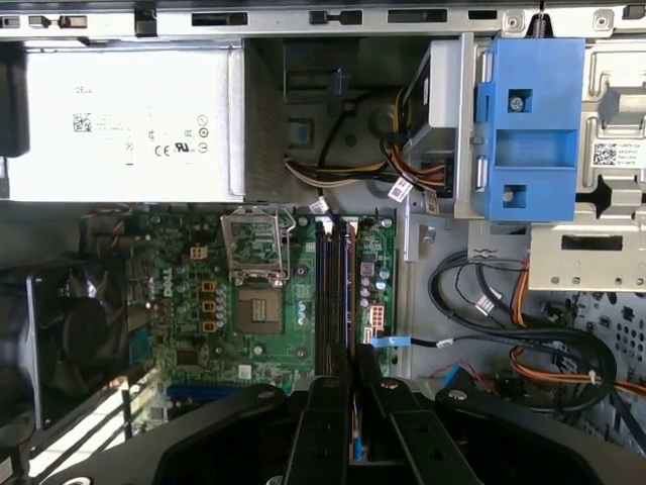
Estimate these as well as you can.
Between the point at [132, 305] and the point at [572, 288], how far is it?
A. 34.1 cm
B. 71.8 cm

A

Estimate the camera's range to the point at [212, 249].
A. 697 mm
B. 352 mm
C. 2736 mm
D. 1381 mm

B

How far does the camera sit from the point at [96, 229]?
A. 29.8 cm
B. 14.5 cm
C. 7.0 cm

A

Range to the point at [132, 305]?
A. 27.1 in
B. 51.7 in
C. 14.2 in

C

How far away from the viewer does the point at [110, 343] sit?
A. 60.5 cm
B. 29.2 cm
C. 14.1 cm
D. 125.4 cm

B

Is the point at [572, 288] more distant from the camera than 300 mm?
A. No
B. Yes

A

